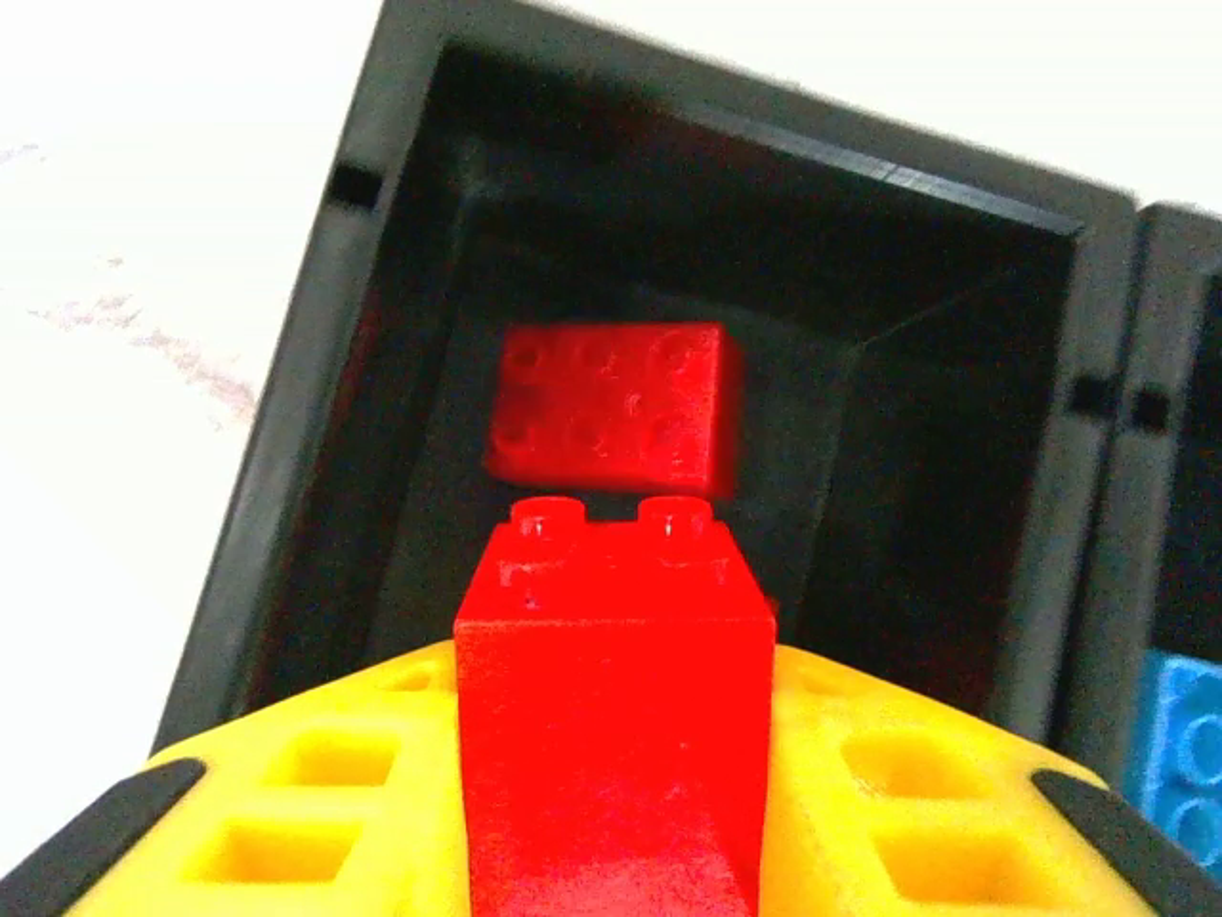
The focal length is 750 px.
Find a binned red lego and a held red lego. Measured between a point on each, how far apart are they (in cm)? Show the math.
Binned red lego: pixel (608, 402), depth ≈ 15.5 cm
Held red lego: pixel (615, 707), depth ≈ 6.9 cm
Gap across the image ≈ 3.4 cm
Depth gap = 15.5 - 6.9 = 8.6 cm
Total distance = sqrt(gap across the image^2 + depth gap^2) = sqrt(3.4^2 + 8.6^2) = 9.2 cm
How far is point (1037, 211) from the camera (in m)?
0.114
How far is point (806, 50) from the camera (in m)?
0.198
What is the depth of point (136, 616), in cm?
16.7
